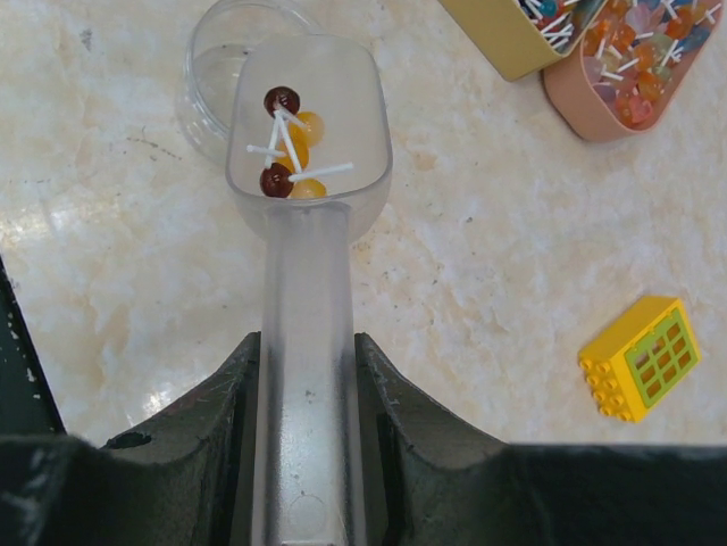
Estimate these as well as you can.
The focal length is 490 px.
Q1. Find how much deeper point column 587, row 94 is than point column 231, row 485 in this image.
A) 189 millimeters
B) 311 millimeters
A1. B) 311 millimeters

Q2. Find how much deeper point column 303, row 363 is than point column 49, row 453 in this image.
A) 13 millimeters
B) 25 millimeters
C) 90 millimeters
D) 47 millimeters
A2. C) 90 millimeters

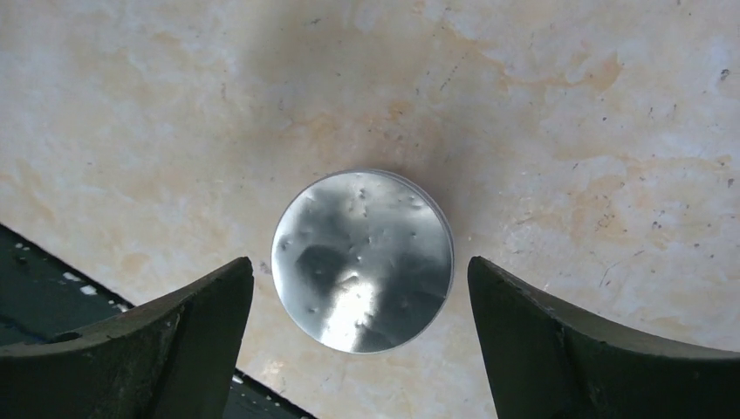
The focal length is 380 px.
Q3. Find how much deeper point column 214, row 185 is than point column 366, row 304 in this image.
A) 158 millimeters
B) 81 millimeters
A3. B) 81 millimeters

Q4. Find how much deeper point column 275, row 326 is than point column 503, row 350 in this image.
A) 147 millimeters
B) 208 millimeters
C) 74 millimeters
D) 104 millimeters
A4. A) 147 millimeters

